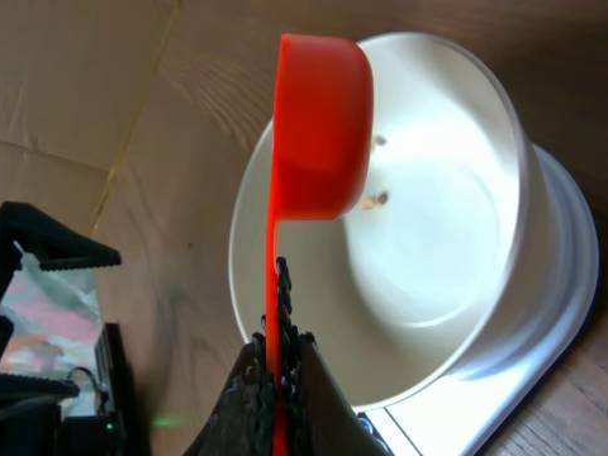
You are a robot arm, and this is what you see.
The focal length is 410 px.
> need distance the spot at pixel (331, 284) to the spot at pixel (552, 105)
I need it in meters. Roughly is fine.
0.16 m
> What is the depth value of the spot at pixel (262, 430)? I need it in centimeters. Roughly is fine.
Around 6 cm.
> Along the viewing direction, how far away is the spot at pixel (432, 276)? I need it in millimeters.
The spot at pixel (432, 276) sits about 219 mm away.
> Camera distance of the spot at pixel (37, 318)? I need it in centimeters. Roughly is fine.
Maybe 101 cm.
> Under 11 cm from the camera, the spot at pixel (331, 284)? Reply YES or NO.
NO
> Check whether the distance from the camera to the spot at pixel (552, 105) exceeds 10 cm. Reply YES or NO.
YES
